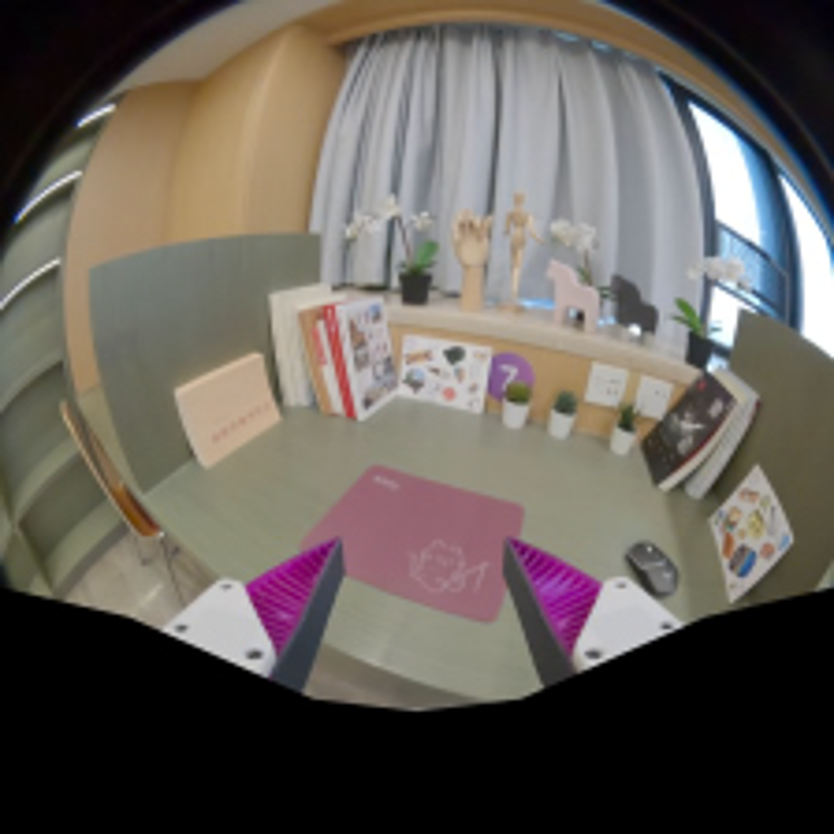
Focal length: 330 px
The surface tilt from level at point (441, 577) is 0°.
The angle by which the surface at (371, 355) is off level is 77°.
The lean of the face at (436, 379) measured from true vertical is 9°.
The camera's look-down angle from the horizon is 28°.
